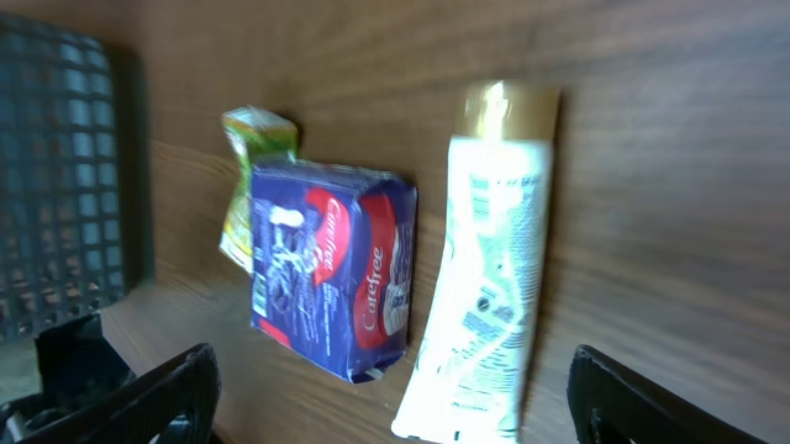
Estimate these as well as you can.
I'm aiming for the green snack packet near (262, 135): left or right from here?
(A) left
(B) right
(A)
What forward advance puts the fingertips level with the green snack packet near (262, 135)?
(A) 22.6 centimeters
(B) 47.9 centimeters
(A)
